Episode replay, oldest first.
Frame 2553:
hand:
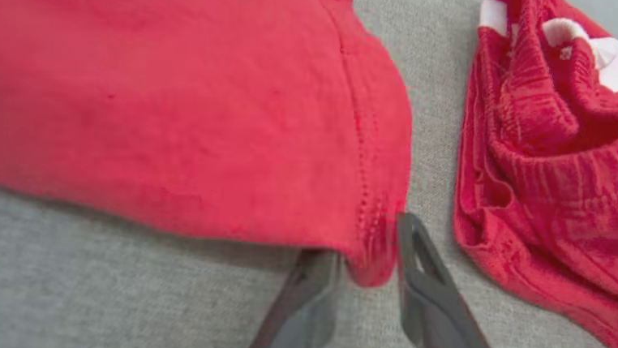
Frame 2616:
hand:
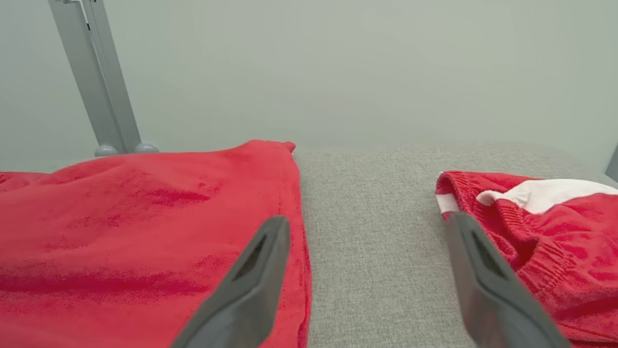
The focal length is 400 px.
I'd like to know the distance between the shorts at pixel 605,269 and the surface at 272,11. 22.2 in
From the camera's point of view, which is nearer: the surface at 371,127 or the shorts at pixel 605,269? The shorts at pixel 605,269 is closest.
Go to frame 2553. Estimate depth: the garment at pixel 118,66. The camera is 4.4 in from the garment at pixel 118,66.
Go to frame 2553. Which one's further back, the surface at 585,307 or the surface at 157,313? The surface at 585,307 is more distant.
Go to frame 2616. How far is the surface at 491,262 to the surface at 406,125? 25.8 in
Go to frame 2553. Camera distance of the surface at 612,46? 6.8 in, roughly.
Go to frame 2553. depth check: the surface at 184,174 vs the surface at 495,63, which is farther Farther: the surface at 495,63
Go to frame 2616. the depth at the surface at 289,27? 25.0 in from the camera.
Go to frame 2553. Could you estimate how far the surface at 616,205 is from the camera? Around 4.1 in.
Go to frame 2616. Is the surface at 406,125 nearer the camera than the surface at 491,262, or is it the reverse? The surface at 491,262 sits closer.
